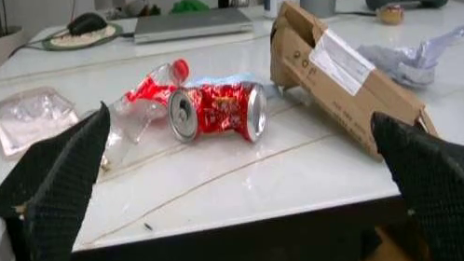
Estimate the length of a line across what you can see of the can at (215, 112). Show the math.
Actual size ≈ 13.2 cm
Opposite edges: (169, 112), (266, 112)
Apparent size = 266 - 169 = 97 px
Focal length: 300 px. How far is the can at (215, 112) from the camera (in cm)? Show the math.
Depth = focal length * actual size / apparent size = 300 * 13.2 / 97 = 40.8 cm
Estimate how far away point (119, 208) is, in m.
0.32
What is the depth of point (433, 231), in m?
0.10
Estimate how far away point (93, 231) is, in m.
0.29
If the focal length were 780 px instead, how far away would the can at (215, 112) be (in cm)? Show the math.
Depth = focal length * actual size / apparent size = 780 * 13.2 / 97 = 106.1 cm
